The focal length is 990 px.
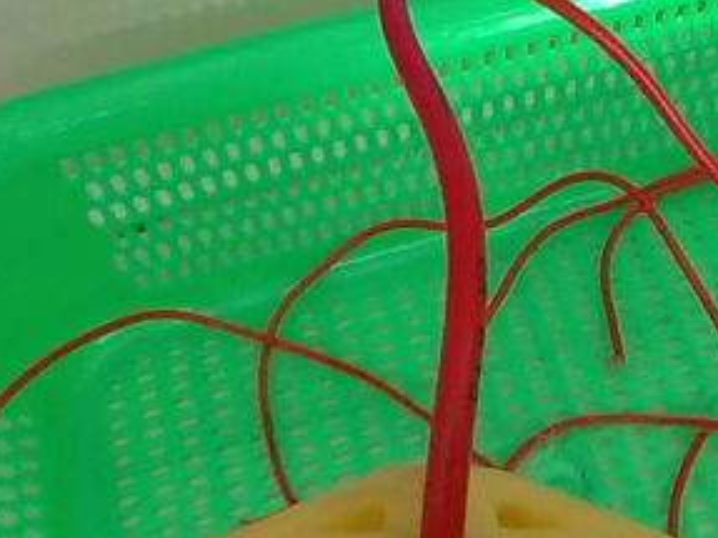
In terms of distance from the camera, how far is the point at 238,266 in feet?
1.151

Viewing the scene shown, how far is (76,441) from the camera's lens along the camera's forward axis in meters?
0.336

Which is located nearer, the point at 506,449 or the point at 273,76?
the point at 273,76

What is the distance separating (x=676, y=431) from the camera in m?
0.324

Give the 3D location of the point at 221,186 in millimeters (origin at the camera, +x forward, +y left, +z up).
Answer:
(320, 44, 27)

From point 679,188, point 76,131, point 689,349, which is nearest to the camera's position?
point 76,131

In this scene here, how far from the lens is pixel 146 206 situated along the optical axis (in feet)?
1.046

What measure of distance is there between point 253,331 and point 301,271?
2.7 centimetres

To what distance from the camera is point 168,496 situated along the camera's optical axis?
13.04 inches

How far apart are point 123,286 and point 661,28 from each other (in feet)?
0.653

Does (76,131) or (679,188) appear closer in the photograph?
(76,131)

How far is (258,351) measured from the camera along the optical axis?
1.141 ft

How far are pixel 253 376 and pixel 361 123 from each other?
0.096 m

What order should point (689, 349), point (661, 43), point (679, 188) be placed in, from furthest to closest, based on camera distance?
point (679, 188) → point (689, 349) → point (661, 43)

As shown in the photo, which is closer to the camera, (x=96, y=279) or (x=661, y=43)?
(x=661, y=43)

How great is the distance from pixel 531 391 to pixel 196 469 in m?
0.113

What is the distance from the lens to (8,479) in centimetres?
30.6

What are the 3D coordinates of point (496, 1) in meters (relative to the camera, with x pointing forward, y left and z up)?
(0.291, -0.042, 0.081)

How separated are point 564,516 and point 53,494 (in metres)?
0.269

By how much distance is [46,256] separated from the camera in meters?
0.315

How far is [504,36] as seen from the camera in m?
0.293

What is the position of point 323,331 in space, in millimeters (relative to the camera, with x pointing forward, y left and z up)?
(349, 12, -21)
